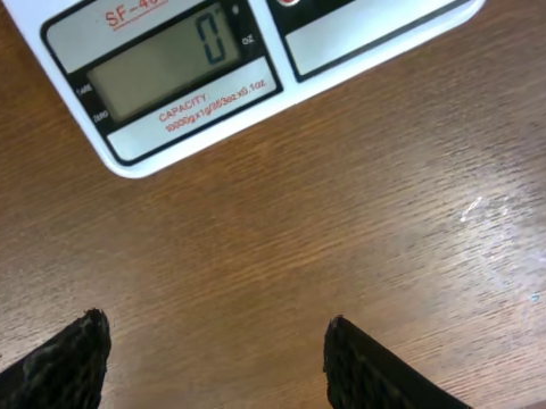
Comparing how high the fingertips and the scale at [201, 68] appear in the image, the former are lower.
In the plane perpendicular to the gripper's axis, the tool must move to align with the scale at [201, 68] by 0.01 metres to the left and 0.06 metres up.
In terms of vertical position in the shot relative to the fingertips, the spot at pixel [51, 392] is further down.
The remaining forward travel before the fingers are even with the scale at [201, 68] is 0.07 metres.
